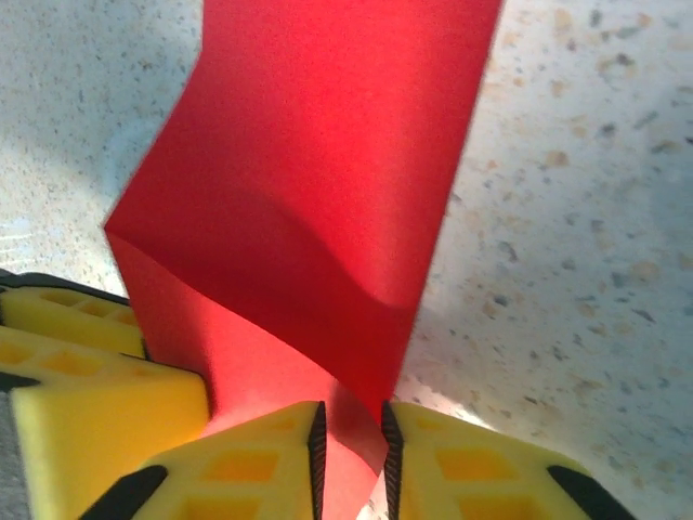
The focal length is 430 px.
Which of these is closer to the viewer: pixel (85, 362) or pixel (661, 470)? Use a full sentence.
=> Pixel (85, 362) and pixel (661, 470) differ in depth, and the closer of them is pixel (661, 470).
how far away is the sheet seen at (326, 163) from the camera in this shot
Roughly is fine. Use a full sentence.
=> The range from the camera to the sheet seen at (326, 163) is 98mm.
What's the camera depth reading for pixel (578, 419)? Roughly is fine. Use a full sentence.
=> From the lens, pixel (578, 419) is about 83mm away.
what depth is pixel (252, 159) at
Roughly is fine. Use a full sentence.
=> Pixel (252, 159) sits 108mm from the camera.
Give the depth of pixel (526, 488) relative to the camera. Roughly is fine. Use a full sentence.
=> From the look of it, pixel (526, 488) is 57mm from the camera.
Next, the distance between the sheet seen at (326, 163) and pixel (252, 159). Roughly is fine. Use a full sentence.
=> The real-world distance between the sheet seen at (326, 163) and pixel (252, 159) is approximately 22mm.
Is pixel (431, 453) less than 40mm away from where the picture was taken? (yes/no)
=> No
